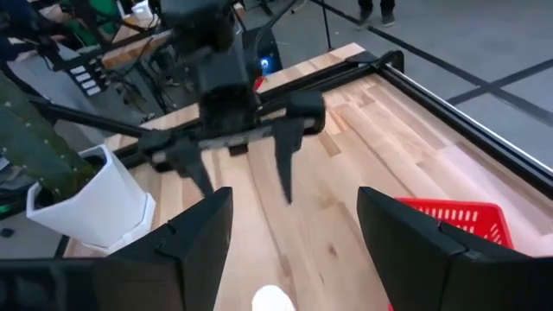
**Question:** Should the camera pan right to bring the red basket at [477, 217] to the centre of the shot? Answer in JSON.
**Answer:** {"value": "yes"}

**Question:** To push the cactus at [35, 149] off the nearer of the photo's left and right edges, which side of it do I poke, left or right? Answer in JSON.
**Answer:** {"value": "right"}

